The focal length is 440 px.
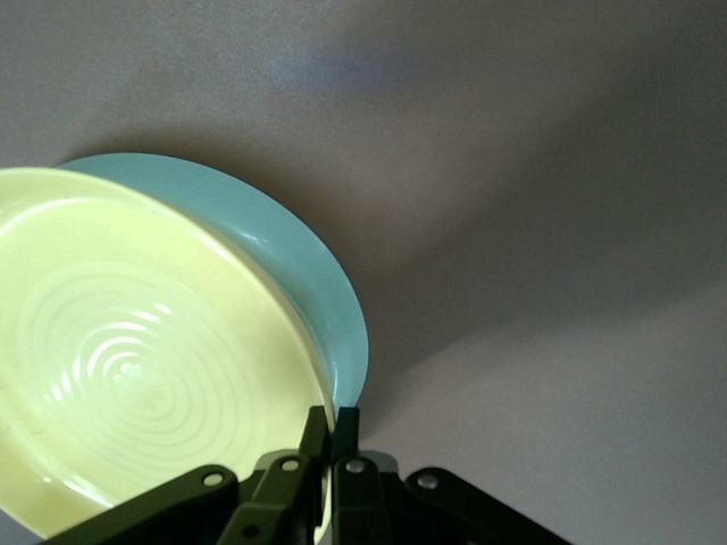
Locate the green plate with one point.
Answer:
[283, 261]

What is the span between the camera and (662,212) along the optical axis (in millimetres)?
167

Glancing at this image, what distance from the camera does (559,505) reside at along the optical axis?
24.9cm

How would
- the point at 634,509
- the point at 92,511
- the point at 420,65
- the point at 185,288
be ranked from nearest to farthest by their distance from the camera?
the point at 420,65, the point at 185,288, the point at 92,511, the point at 634,509

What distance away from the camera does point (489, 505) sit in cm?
10.1

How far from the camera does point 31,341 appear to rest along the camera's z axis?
197mm

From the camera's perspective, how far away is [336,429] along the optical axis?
0.140m

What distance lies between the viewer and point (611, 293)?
0.607ft

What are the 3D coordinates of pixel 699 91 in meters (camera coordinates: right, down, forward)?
(0.112, -0.062, 0.147)

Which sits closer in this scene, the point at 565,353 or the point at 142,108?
the point at 142,108

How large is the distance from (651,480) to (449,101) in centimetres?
22.6

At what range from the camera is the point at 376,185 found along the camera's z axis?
0.172 meters

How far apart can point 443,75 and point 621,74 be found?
0.196 ft

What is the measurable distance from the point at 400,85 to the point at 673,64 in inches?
3.55

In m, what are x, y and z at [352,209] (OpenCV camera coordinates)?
(-0.005, -0.026, 0.177)

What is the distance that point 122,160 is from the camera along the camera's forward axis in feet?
0.560

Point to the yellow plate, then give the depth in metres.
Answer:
(138, 362), 0.191 metres

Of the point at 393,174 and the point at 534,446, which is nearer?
the point at 393,174

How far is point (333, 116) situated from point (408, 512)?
0.130 metres
